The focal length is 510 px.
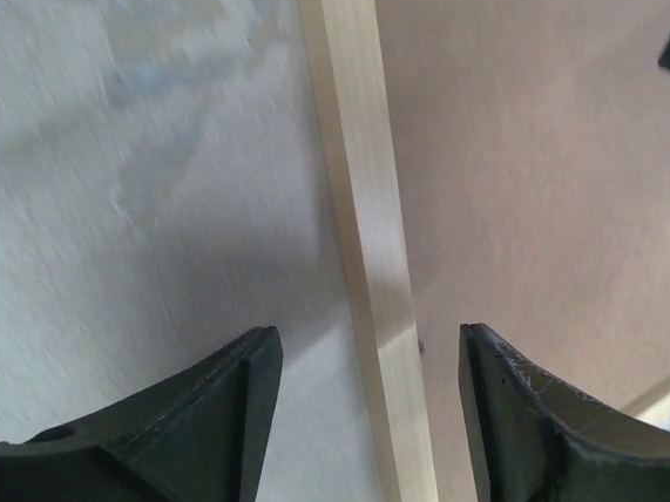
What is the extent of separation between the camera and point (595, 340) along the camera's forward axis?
228mm

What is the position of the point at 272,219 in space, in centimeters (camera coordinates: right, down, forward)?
(-1.7, -0.9, 14.8)

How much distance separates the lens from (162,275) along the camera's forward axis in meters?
0.14

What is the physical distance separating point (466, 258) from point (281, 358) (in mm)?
76

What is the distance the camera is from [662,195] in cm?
22.4

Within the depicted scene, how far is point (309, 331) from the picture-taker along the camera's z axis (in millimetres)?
161

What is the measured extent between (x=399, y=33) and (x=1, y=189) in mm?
110

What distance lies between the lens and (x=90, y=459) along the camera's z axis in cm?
6.1

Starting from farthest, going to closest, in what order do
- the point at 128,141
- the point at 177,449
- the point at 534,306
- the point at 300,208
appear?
the point at 534,306
the point at 300,208
the point at 128,141
the point at 177,449

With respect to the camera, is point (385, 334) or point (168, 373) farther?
point (385, 334)

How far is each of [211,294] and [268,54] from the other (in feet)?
0.22

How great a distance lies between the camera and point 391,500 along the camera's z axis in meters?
0.19

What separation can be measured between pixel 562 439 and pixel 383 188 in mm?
101

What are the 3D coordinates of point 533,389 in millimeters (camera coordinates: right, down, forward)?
(37, 26, 89)

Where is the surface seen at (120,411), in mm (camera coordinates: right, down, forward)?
(-36, 27, 89)

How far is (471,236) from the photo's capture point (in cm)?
17.8

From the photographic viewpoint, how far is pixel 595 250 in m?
0.21

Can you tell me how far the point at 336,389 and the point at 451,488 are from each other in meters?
0.08

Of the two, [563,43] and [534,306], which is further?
[534,306]

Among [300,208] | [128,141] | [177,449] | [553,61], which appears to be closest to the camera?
[177,449]

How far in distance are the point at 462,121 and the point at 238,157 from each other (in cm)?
7.5

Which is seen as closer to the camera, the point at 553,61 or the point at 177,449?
the point at 177,449

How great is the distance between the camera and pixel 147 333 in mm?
140
